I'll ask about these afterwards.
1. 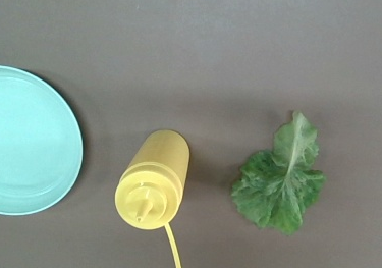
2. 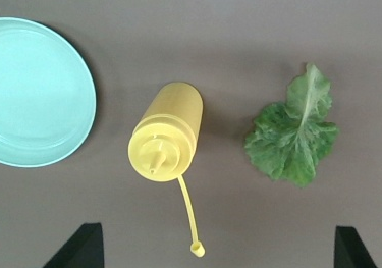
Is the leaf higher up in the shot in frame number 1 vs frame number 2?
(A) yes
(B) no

(B)

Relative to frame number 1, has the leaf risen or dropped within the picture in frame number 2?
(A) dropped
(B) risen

(B)

